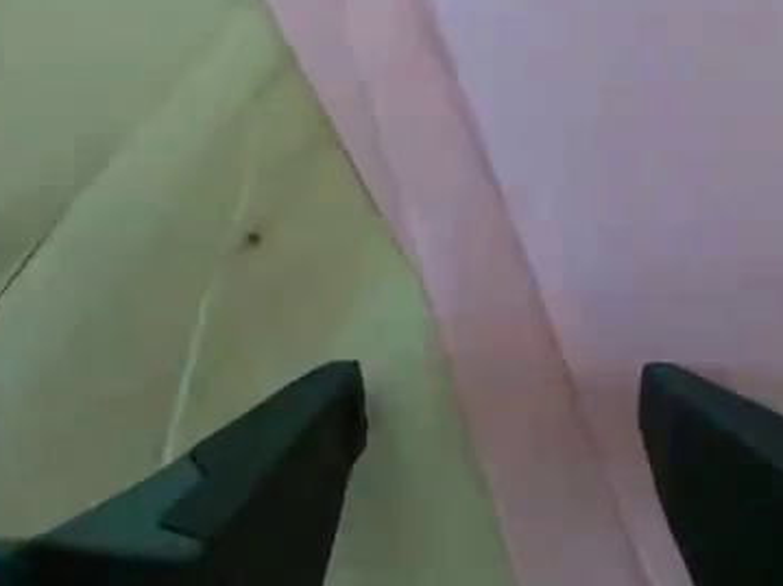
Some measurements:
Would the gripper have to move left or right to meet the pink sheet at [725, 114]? Right
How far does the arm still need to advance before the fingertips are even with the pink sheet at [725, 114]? Approx. 3.1 centimeters
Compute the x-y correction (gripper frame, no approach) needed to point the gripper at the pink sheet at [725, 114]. 4.2 centimeters right, then 3.9 centimeters up
